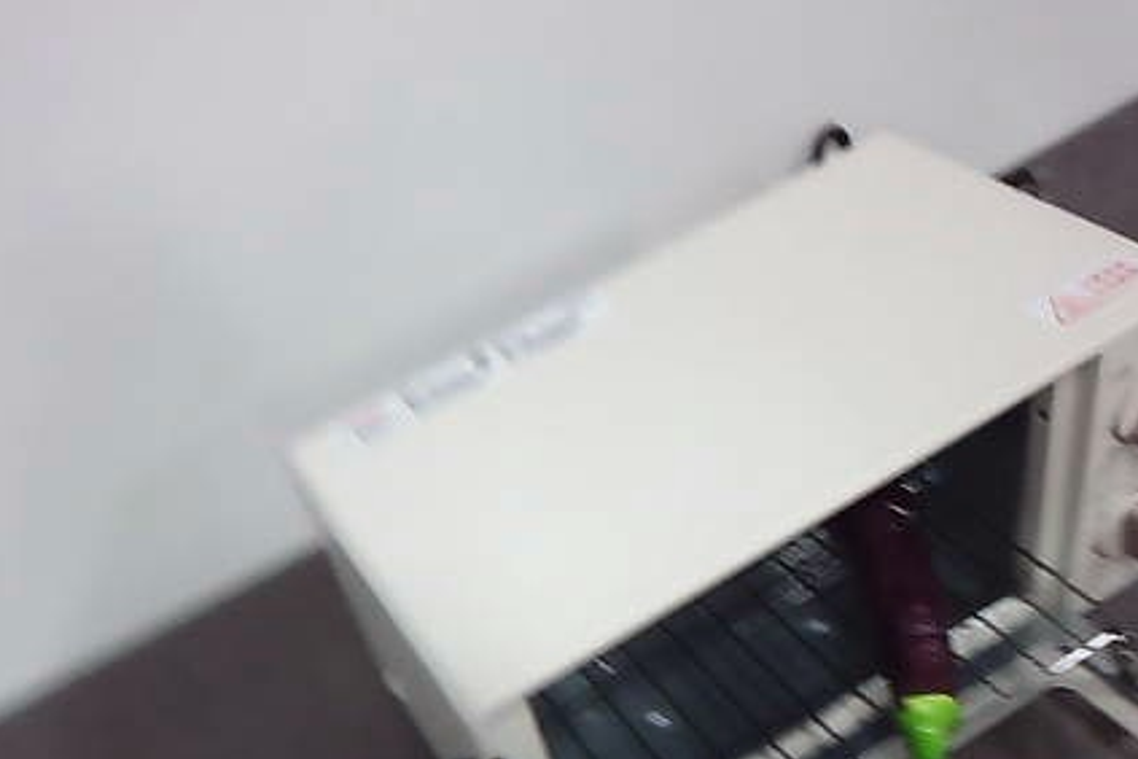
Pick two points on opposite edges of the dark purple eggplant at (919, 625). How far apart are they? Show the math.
Actual span ≈ 2.8 cm
Edges: (879, 636), (944, 619)
Span in pixels = √((944 - 879)² + (636 - 619)²) = 67 px
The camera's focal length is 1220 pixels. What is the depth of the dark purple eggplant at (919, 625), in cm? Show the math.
Distance = focal length × actual span / span in pixels = 1220 × 2.8 / 67 = 51.0 cm
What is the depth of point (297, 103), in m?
0.671
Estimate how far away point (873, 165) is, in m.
0.633
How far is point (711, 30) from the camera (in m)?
0.763
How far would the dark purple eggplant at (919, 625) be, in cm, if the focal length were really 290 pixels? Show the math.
Distance = focal length × actual span / span in pixels = 290 × 2.8 / 67 = 12.1 cm
